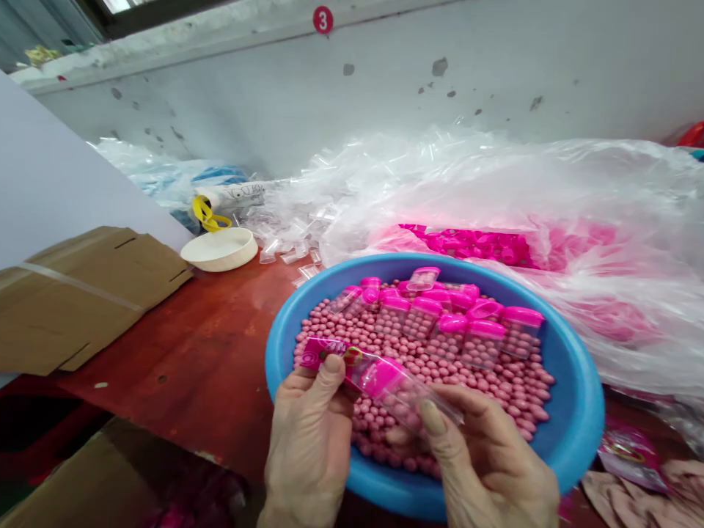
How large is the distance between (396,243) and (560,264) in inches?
9.03

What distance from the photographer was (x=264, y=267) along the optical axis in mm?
549

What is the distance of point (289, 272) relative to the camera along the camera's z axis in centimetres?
52.9

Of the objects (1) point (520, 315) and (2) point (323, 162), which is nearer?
(1) point (520, 315)

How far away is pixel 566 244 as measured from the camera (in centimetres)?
32.3

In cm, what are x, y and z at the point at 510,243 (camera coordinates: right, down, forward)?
(29.5, -5.1, 43.4)

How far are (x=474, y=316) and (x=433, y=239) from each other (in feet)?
0.69

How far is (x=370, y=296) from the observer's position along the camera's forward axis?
0.31 m

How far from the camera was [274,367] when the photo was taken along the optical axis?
0.24 metres

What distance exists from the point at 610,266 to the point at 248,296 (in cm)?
57.7

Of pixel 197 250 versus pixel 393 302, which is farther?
pixel 197 250

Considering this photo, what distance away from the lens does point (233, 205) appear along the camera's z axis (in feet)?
2.18

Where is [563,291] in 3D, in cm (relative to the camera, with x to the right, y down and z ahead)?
(25.4, 4.4, 28.1)

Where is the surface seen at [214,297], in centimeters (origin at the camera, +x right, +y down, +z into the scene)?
(-29.3, 9.3, 49.0)

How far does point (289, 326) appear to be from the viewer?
297mm

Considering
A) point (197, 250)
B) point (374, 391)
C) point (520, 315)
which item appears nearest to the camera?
point (374, 391)

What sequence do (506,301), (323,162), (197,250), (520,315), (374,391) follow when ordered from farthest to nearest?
(323,162)
(197,250)
(506,301)
(520,315)
(374,391)

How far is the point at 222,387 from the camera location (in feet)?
1.09

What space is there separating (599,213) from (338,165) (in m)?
0.53

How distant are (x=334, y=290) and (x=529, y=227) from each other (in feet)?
0.94

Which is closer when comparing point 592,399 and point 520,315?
point 592,399

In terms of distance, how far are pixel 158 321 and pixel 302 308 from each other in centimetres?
34.1

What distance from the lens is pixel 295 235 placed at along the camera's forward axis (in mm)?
582
